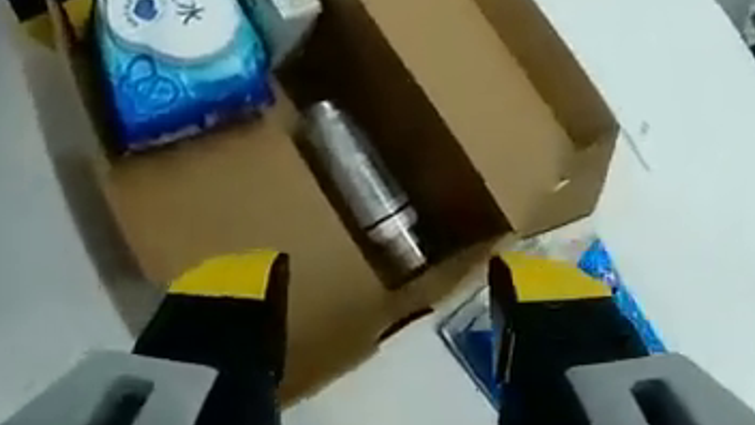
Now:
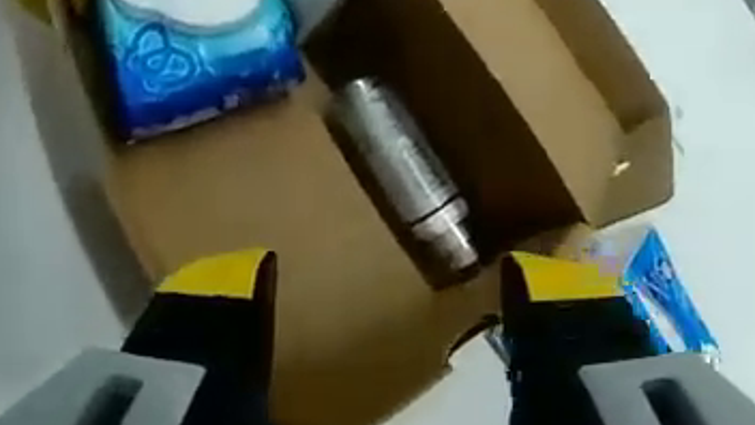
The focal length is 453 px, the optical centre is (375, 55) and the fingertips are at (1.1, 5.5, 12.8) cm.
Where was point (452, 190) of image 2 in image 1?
[402, 200]
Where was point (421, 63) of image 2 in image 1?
[376, 87]
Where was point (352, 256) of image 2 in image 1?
[318, 256]
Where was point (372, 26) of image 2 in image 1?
[334, 55]
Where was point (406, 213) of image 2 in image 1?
[363, 219]
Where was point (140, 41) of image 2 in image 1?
[132, 70]
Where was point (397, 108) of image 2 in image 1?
[354, 128]
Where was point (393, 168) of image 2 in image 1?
[351, 180]
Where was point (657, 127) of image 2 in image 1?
[602, 148]
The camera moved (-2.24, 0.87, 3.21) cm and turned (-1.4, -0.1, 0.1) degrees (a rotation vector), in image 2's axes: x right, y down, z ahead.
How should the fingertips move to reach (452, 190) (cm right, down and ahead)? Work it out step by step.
In image 1: (402, 200)
Lens distortion: small
Without the rotation = (402, 200) rotated by (1.4, 0.1, -0.1) degrees = (403, 188)
Disparity in x = 403 - 452 = -49 px
Pixels from centre = 403 - 375 = 28 px
Depth = (focal length · move right - pixels from centre · move ahead) / disparity = (453 · (-2.24) - 28 · 3.21) / (-49) = (-1014.72 - 89.88) / (-49) = -1104.6 / (-49) = 22.5 cm
Right of the camera ≈ 4.0 cm
Down from the camera ≈ 7.0 cm
From the fingertips = (right, down, depth) - fingertips = (4.0, 7.0, 22.5) - (1.1, 5.5, 12.8) = (2.9, 1.5, 9.7) cm
Between the fingers? no
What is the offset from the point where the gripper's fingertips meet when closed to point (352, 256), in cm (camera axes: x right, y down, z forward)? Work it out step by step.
In image 1: (318, 256)
Lens distortion: too large to triangulate
Estimated depth ≈ 21.3 cm
Right of the camera ≈ -1.1 cm
Down from the camera ≈ 10.2 cm
From the fingertips = (right, down, depth) - fingertips = (-1.1, 10.2, 21.3) - (1.1, 5.5, 12.8) = (-2.2, 4.7, 8.5) cm
Between the fingers? no
